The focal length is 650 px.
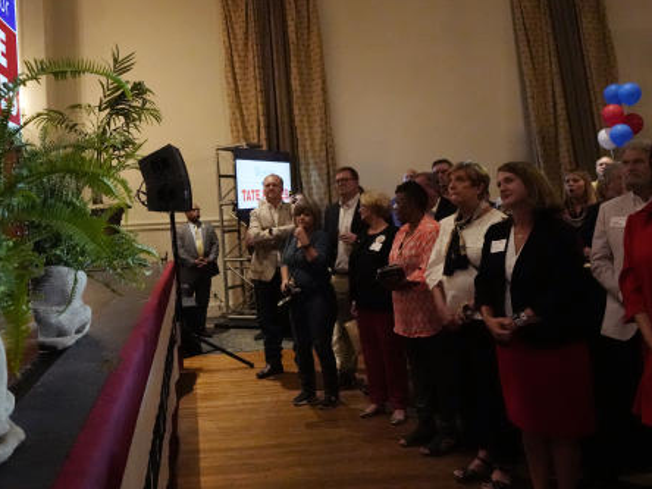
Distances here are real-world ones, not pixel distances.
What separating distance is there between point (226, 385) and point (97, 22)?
474 cm

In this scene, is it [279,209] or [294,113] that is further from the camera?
[294,113]

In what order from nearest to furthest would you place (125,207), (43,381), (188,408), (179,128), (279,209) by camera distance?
(125,207) → (43,381) → (188,408) → (279,209) → (179,128)

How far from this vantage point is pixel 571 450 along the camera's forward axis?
2.50 metres

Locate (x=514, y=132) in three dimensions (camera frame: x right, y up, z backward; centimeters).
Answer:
(219, 138, -826)

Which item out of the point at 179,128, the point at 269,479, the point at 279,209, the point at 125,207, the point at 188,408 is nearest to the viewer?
the point at 125,207

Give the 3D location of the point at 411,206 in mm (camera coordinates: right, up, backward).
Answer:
(428, 215, -3566)

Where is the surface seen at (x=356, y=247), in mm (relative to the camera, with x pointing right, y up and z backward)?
(152, -5, -3920)

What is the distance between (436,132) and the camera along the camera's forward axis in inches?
316

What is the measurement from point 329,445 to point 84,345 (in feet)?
7.36

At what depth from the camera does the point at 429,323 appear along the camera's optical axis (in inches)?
131

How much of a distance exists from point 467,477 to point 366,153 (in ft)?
17.1

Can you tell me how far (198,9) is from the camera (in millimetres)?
7328

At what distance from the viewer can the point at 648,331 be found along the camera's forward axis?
2.20 metres

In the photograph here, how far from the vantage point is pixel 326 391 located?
4207mm

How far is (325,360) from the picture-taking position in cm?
415

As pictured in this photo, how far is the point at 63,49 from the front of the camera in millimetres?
6827

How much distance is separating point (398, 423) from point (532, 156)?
17.6ft

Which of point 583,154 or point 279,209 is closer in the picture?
point 279,209

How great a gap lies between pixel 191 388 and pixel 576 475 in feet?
8.95

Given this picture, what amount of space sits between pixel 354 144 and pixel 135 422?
6821 millimetres

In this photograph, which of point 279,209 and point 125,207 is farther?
point 279,209

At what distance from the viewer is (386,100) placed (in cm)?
790
